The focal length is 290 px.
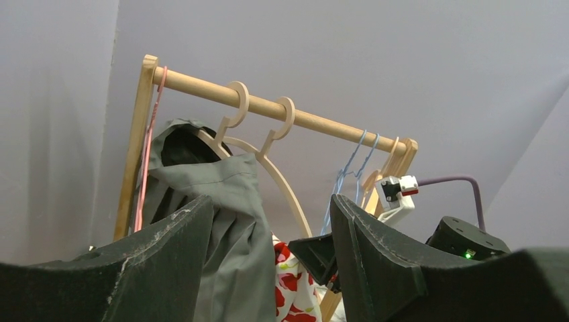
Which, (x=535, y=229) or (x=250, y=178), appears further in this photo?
(x=535, y=229)

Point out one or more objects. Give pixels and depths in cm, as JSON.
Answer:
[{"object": "skirt", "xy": [290, 282], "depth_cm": 41.8}, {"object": "wooden rail", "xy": [268, 108], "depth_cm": 50.3}, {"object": "grey garment", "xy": [222, 222], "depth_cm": 44.6}]

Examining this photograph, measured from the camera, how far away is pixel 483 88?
2.625ft

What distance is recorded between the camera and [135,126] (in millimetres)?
457

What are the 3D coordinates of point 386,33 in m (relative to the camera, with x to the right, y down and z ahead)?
(0.243, -0.319, 0.704)

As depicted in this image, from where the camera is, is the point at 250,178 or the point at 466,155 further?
the point at 466,155

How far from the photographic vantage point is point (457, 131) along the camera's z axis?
33.27 inches

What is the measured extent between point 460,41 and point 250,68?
1.773ft

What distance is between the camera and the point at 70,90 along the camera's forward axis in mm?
521

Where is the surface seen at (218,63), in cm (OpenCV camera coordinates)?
(-16.1, -23.7, 67.8)

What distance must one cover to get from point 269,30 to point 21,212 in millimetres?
581

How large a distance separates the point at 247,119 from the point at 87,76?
0.346m

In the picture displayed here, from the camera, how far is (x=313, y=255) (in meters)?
0.386

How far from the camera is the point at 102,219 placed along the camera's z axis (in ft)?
2.607

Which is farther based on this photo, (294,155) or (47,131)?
(294,155)

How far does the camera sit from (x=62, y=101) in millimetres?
503

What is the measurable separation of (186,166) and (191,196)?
0.051 metres

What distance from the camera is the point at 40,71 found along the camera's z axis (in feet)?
1.396
